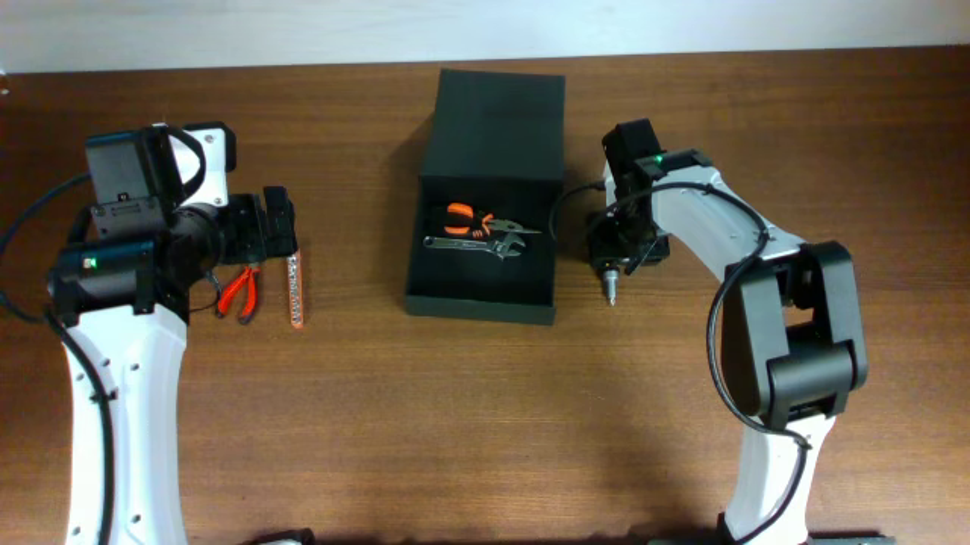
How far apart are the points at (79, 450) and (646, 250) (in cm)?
65.8
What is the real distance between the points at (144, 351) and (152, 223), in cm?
11.8
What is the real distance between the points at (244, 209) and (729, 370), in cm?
44.9
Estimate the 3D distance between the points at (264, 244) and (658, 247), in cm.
48.8
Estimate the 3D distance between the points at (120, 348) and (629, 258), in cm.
60.3
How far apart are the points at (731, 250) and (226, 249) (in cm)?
43.7
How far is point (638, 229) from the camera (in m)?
0.80
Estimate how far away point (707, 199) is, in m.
0.63
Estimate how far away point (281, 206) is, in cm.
65.9
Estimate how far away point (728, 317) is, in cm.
55.3
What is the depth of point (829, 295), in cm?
52.4
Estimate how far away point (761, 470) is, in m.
0.60
